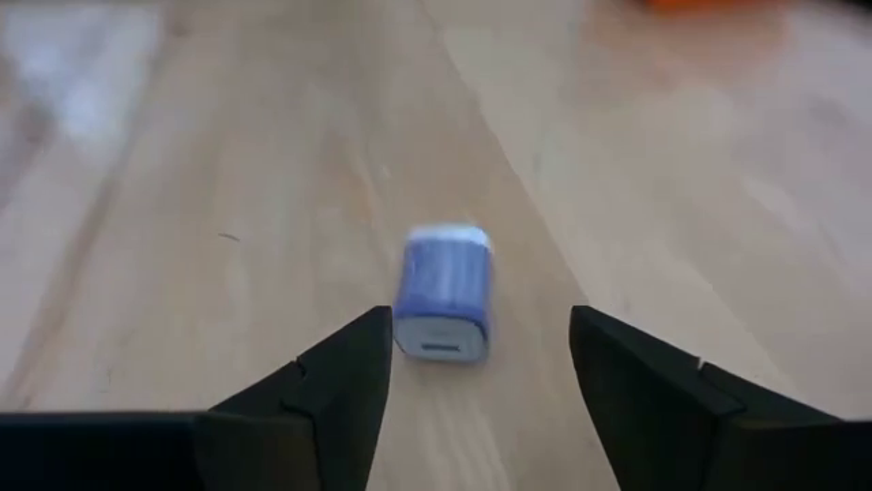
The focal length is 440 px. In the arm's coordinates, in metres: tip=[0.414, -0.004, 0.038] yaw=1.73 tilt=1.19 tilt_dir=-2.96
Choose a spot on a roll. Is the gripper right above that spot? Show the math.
Roll: pixel (443, 313)
Going straight down, the gripper lands at: (479, 401)
Gap right in the picture ≈ -0.010 m
Gap up in the picture ≈ 0.011 m
Picture right, in the arm's axes = (cos(yaw), sin(yaw)) = (cos(1.73), sin(1.73)) = (-0.159, 0.987)
Picture up, in the arm's axes = (-sin(yaw), cos(yaw)) = (-0.987, -0.159)
Move = gap right × picture right + gap up × picture up = -0.010 × (-0.159, 0.987) + 0.011 × (-0.987, -0.159) = (-0.009, -0.012) m
Goal = tip + move = (0.414, -0.004) + (-0.009, -0.012) = (0.405, -0.016) m
Distance to move = √((-0.009)² + (-0.012)²) = 0.015 m
Lined up (within 0.02 m)? 0.015 < 0.02, so yes
